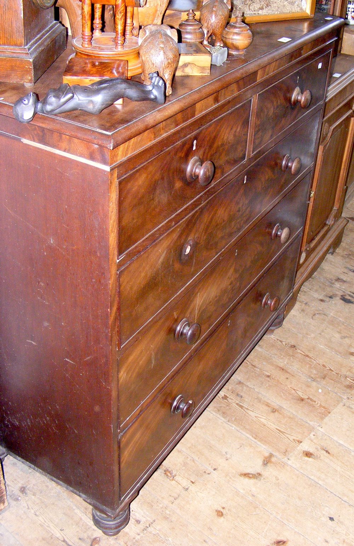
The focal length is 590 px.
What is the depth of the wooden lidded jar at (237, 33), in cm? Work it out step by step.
Opposite edges: (229, 22), (243, 52)
Actual span ≈ 7.7 cm
Span in pixels = √((243 - 229)² + (52 - 22)²) = 33 px
Distance = focal length · actual span / span in pixels = 590 · 7.7 / 33 = 137.7 cm
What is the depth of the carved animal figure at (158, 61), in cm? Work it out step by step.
Opposite edges: (161, 24), (167, 95)
Actual span ≈ 13.2 cm
Span in pixels = √((167 - 161)² + (95 - 24)²) = 71 px
Distance = focal length · actual span / span in pixels = 590 · 13.2 / 71 = 109.7 cm
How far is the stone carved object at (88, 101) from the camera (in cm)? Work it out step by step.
Opposite edges: (13, 106), (165, 88)
Actual span ≈ 25.7 cm
Span in pixels = √((165 - 13)² + (106 - 88)²) = 153 px
Distance = focal length · actual span / span in pixels = 590 · 25.7 / 153 = 99.1 cm
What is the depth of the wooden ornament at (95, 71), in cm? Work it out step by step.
Opposite edges: (63, 72), (127, 74)
Actual span ≈ 11.7 cm
Span in pixels = √((127 - 63)² + (74 - 72)²) = 64 px
Distance = focal length · actual span / span in pixels = 590 · 11.7 / 64 = 107.9 cm
